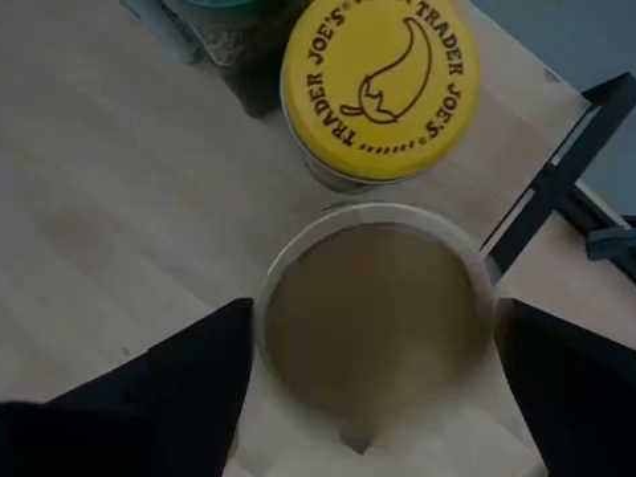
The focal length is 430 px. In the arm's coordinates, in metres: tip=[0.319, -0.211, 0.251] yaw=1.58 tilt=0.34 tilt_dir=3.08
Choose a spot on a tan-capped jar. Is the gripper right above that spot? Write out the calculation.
Tan-capped jar: pixel (374, 312)
Spot straight below the gripper: (377, 314)
Offset right in the picture: about -0.001 m
Offset up in the picture: about 0.000 m
Picture right, in the arm's axes = (cos(yaw), sin(yaw)) = (cos(1.58), sin(1.58)) = (-0.009, 1.000)
Picture up, in the arm's axes = (-sin(yaw), cos(yaw)) = (-1.000, -0.009)
Move = offset right * picture right + offset up * picture up = -0.001 * (-0.009, 1.000) + 0.000 * (-1.000, -0.009) = (0.000, -0.001) m
New position = tip + move = (0.319, -0.211) + (0.000, -0.001) = (0.319, -0.212) m
Length of the move = sqrt(0.000^2 + (-0.001)^2) = 0.001 m
Lined up (within 0.02 m)? 0.001 < 0.02, so yes
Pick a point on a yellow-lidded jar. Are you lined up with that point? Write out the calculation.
Yellow-lidded jar: pixel (379, 81)
Spot straight below the gripper: (377, 314)
Offset right in the picture: about 0.000 m
Offset up in the picture: about 0.056 m
Picture right, in the arm's axes = (cos(yaw), sin(yaw)) = (cos(1.58), sin(1.58)) = (-0.009, 1.000)
Picture up, in the arm's axes = (-sin(yaw), cos(yaw)) = (-1.000, -0.009)
Move = offset right * picture right + offset up * picture up = 0.000 * (-0.009, 1.000) + 0.056 * (-1.000, -0.009) = (-0.056, -0.001) m
New position = tip + move = (0.319, -0.211) + (-0.056, -0.001) = (0.263, -0.212) m
Length of the move = sqrt((-0.056)^2 + (-0.001)^2) = 0.056 m
Lined up (within 0.02 m)? 0.056 >= 0.02, so no
